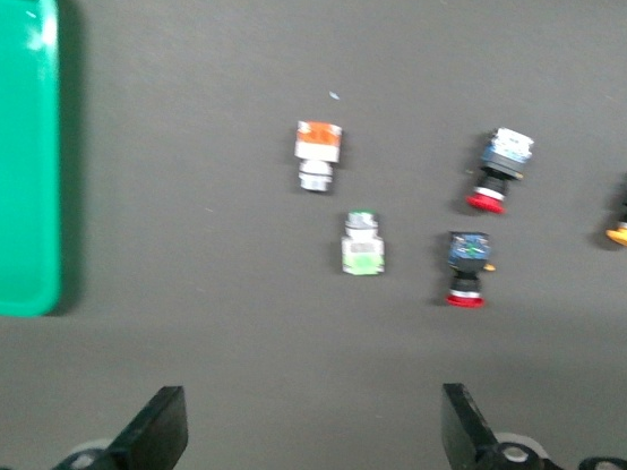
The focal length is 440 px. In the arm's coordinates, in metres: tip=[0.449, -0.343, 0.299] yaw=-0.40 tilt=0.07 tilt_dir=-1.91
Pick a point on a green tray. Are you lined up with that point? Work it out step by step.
Green tray: at (18, 203)
Going straight down, the gripper lands at: (332, 261)
Offset right in the image ≈ -0.322 m
Offset up in the image ≈ 0.067 m
Image right, in the arm's axes = (cos(yaw), sin(yaw)) = (cos(-0.40), sin(-0.40)) = (0.921, -0.389)
Image up, in the arm's axes = (-sin(yaw), cos(yaw)) = (0.389, 0.921)
Move = offset right × image right + offset up × image up = -0.322 × (0.921, -0.389) + 0.067 × (0.389, 0.921) = (-0.270, 0.187) m
New position = tip + move = (0.449, -0.343) + (-0.270, 0.187) = (0.179, -0.156) m
Length of the move = √((-0.270)² + 0.187²) = 0.328 m
Lined up (within 0.02 m)? 0.328 ≥ 0.02, so no
